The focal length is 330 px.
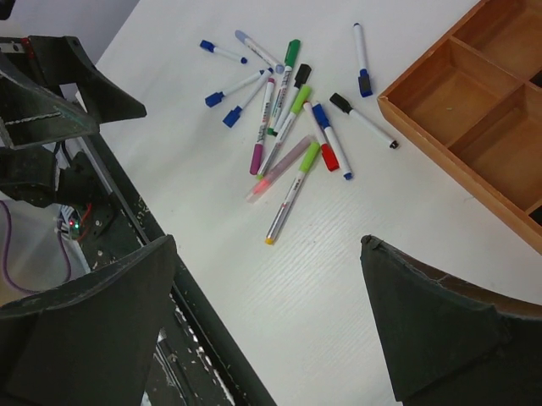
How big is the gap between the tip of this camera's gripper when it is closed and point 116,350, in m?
0.07

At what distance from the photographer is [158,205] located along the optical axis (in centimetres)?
52.7

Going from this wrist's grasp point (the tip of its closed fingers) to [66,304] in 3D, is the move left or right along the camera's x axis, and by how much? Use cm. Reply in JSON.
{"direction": "left", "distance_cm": 4.5}

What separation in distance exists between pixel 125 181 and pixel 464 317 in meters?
0.60

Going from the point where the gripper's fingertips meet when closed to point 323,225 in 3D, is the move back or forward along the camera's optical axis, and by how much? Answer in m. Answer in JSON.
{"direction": "forward", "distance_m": 0.239}

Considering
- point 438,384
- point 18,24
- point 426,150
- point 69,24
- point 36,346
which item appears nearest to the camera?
point 36,346

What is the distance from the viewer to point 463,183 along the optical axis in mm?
315

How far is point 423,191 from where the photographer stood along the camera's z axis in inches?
13.53

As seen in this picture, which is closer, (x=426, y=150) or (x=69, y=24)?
(x=426, y=150)

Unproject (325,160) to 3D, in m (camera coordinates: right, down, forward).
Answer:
(0.065, -0.052, 0.396)

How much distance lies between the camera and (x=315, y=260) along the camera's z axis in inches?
15.11

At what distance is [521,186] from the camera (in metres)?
0.30

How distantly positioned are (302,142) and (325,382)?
0.28m

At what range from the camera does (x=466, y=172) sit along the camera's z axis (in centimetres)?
28.5

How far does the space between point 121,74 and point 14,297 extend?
504 mm

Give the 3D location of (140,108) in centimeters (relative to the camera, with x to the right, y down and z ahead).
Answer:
(-15.2, -11.1, 38.2)

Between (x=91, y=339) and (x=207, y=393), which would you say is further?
(x=207, y=393)

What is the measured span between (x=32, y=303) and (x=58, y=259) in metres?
0.65

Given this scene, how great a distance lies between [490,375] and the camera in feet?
0.22

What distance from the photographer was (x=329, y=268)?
37.4 cm

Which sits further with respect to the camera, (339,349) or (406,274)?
(339,349)

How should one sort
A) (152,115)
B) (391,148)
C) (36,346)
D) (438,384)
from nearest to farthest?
(36,346) < (438,384) < (391,148) < (152,115)

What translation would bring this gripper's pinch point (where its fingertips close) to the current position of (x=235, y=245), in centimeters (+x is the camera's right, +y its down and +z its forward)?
(-4.5, 3.9, 29.1)

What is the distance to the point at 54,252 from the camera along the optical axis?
2.077ft

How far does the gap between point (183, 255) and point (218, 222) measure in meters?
0.07

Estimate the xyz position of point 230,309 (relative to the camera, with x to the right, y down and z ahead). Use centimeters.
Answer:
(-5.2, 13.5, 42.4)

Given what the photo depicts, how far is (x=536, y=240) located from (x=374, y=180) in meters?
0.15
